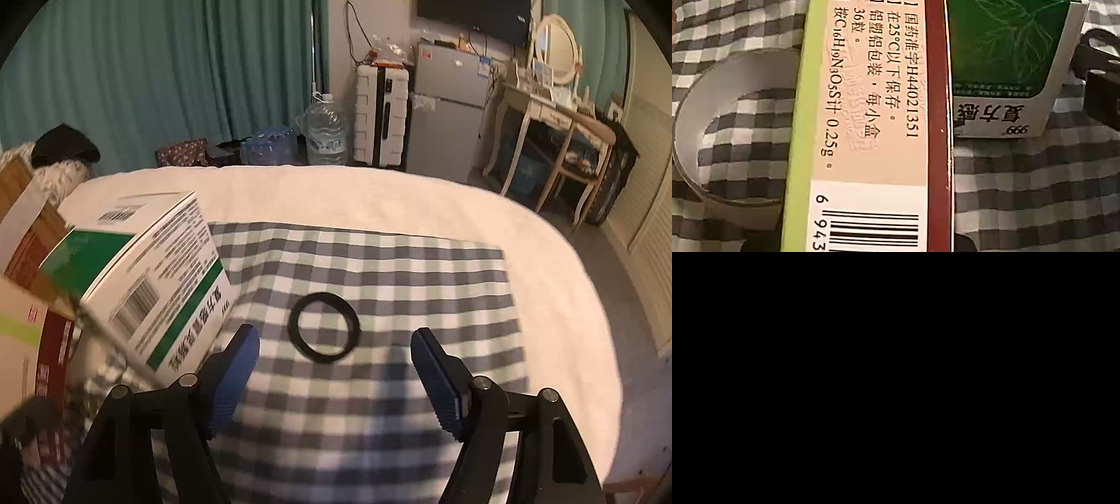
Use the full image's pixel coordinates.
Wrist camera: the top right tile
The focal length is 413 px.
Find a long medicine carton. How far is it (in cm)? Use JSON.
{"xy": [871, 148], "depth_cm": 8.2}
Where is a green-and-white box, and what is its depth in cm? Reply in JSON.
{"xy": [1011, 35], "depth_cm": 14.2}
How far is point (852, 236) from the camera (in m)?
0.075
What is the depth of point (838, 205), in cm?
7.7
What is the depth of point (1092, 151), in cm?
17.8
